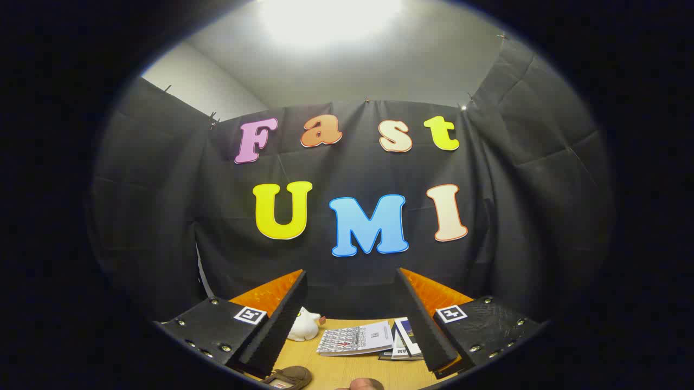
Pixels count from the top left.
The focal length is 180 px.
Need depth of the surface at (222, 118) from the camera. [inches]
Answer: 57.1 inches
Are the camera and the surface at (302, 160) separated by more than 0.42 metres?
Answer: Yes
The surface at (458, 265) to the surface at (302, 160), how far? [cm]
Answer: 102.8 centimetres
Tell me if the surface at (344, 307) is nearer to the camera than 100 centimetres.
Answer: Yes
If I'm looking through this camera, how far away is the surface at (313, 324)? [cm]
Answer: 48.3 centimetres
